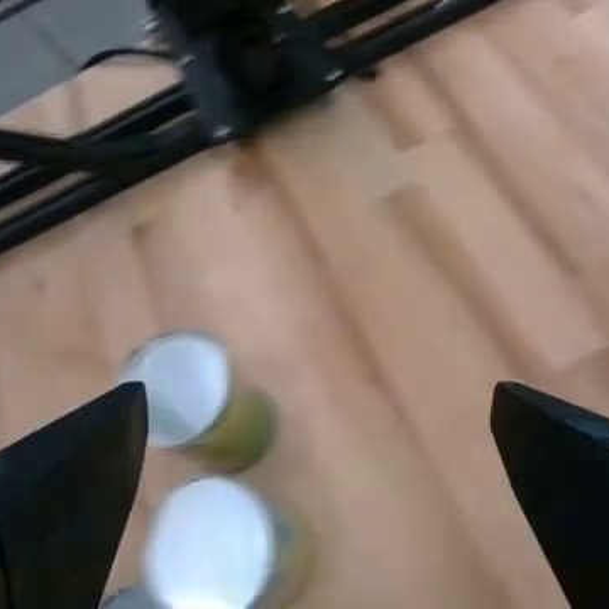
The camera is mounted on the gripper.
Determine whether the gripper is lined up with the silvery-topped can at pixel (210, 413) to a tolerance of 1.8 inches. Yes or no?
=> no
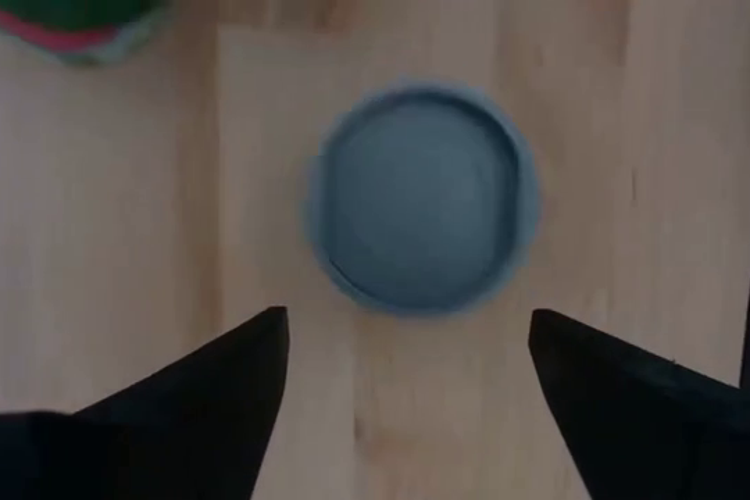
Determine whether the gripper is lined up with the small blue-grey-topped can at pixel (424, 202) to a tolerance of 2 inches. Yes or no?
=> yes
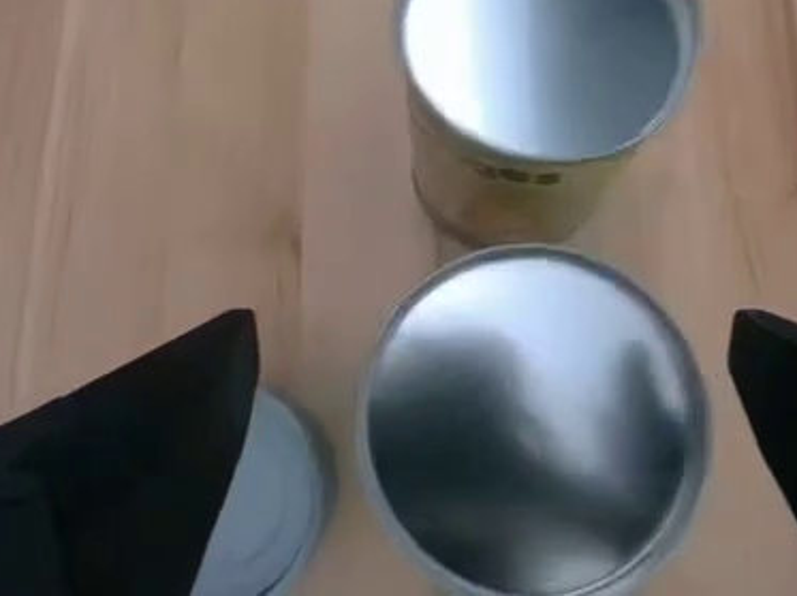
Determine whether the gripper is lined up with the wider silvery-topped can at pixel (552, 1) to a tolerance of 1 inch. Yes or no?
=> no
